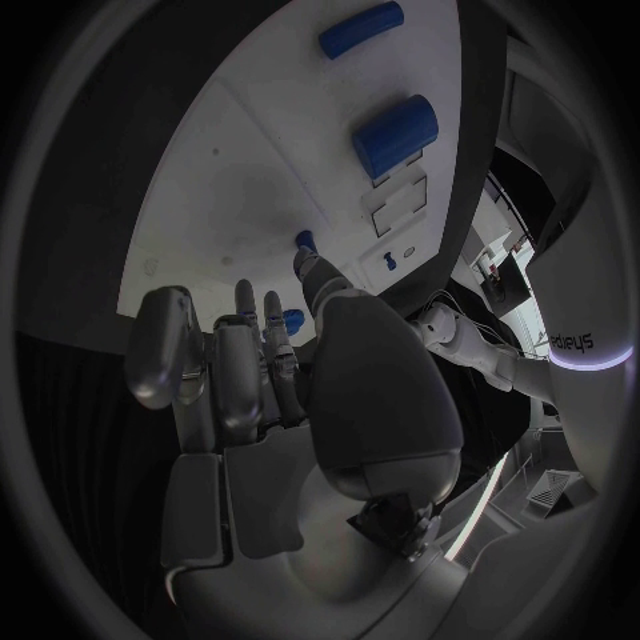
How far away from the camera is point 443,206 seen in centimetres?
20.5

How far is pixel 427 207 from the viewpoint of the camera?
0.196 meters

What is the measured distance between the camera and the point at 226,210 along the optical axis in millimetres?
106

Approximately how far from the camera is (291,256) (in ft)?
0.563

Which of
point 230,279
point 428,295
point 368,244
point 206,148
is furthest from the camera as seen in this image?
point 428,295

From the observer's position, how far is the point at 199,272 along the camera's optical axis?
135 mm

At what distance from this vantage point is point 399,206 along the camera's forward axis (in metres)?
0.159

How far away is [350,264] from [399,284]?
7.47 inches

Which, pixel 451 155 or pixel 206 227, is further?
pixel 451 155

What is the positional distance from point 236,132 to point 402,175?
13.9 centimetres

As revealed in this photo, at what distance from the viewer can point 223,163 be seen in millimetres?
82

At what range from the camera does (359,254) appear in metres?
0.232

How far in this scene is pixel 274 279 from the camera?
0.191m

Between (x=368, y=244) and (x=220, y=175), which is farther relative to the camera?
(x=368, y=244)

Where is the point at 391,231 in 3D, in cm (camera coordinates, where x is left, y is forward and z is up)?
(-9.8, 21.1, 9.2)

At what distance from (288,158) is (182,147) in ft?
0.232

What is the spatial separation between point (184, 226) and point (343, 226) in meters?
0.150

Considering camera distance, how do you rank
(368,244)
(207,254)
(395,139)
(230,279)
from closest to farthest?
1. (395,139)
2. (207,254)
3. (230,279)
4. (368,244)

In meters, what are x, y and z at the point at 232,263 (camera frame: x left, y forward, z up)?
(0.073, 0.146, 0.040)

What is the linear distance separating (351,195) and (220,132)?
0.121m

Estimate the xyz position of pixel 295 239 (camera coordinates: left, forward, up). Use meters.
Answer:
(0.018, 0.156, 0.058)

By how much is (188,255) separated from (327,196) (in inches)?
4.85
